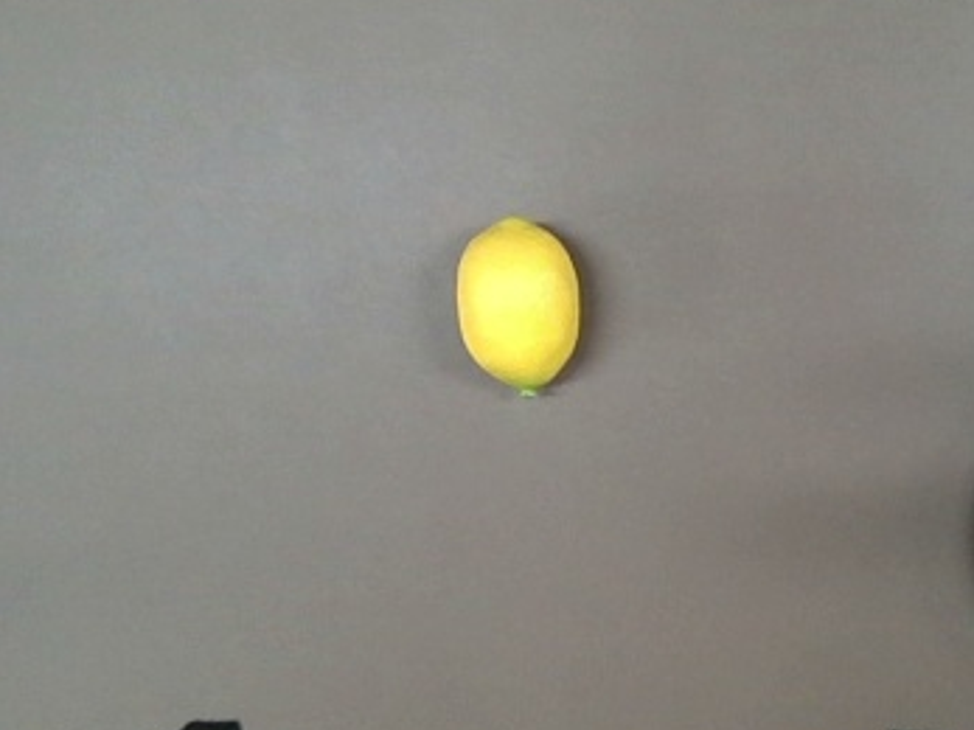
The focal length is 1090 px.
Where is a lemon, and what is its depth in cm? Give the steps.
Pixel: (517, 276)
Edges: (517, 217), (517, 388)
Span in pixels = 388 - 217 = 171 px
Real span: about 8.7 cm
Depth = focal length * real span / span in pixels = 1090 * 8.7 / 171 = 55.5 cm
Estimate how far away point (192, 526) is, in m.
0.613
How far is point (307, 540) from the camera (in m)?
0.612
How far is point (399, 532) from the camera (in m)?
0.610
